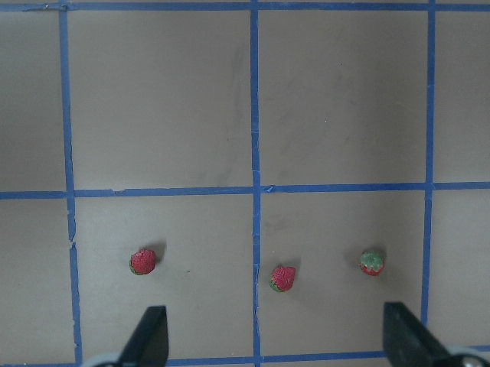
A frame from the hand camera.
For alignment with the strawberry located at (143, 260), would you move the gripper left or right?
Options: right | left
left

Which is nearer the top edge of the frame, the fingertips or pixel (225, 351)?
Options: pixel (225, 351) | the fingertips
the fingertips

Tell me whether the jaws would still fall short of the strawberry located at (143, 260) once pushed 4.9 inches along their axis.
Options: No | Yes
Yes

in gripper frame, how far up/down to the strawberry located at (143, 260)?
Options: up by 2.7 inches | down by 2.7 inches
down by 2.7 inches

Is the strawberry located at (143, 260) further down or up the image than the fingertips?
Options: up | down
up

